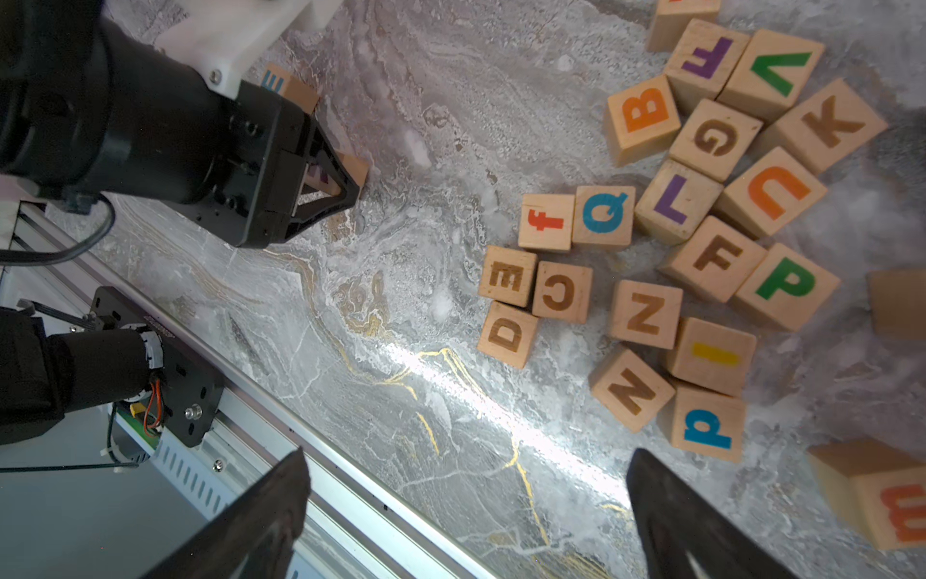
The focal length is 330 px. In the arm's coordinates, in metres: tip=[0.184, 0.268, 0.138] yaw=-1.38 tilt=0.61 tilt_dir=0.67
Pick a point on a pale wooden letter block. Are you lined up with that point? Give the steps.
Pale wooden letter block: at (632, 391)
Going straight down, the gripper lands at: (524, 379)
Offset right in the image ≈ 0.060 m
Offset up in the image ≈ 0.004 m
Image right, in the arm's axes = (cos(yaw), sin(yaw)) = (cos(-1.38), sin(-1.38)) = (0.190, -0.982)
Image up, in the arm's axes = (-sin(yaw), cos(yaw)) = (0.982, 0.190)
Move = offset right * image right + offset up * image up = 0.060 * (0.190, -0.982) + 0.004 * (0.982, 0.190) = (0.015, -0.058) m
Target = tip + move = (0.184, 0.268) + (0.015, -0.058) = (0.199, 0.210) m
Length of the move = sqrt(0.015^2 + (-0.058)^2) = 0.060 m
Lined up (within 0.02 m)? 0.060 >= 0.02, so no
